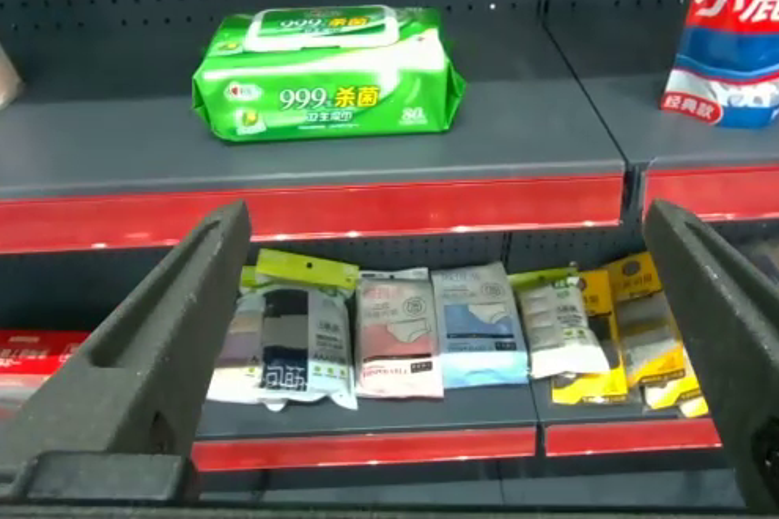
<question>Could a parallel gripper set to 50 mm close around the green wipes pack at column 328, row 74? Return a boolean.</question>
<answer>False</answer>
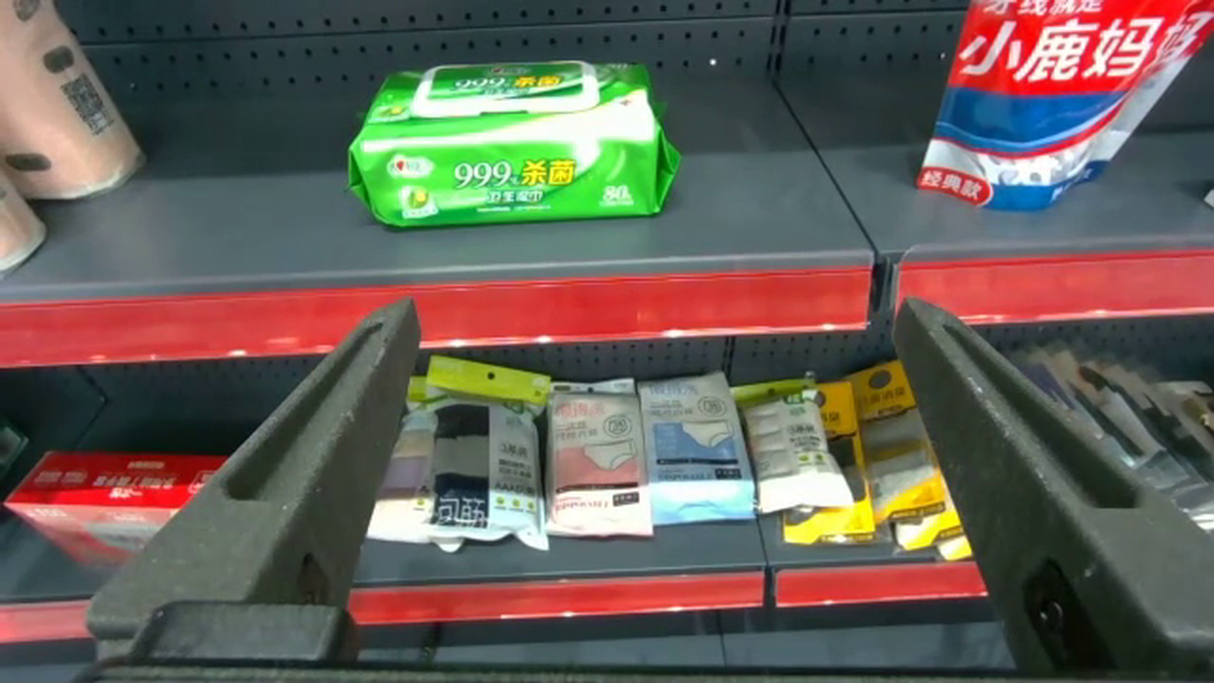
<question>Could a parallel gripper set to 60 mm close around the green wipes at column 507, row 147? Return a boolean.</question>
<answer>False</answer>
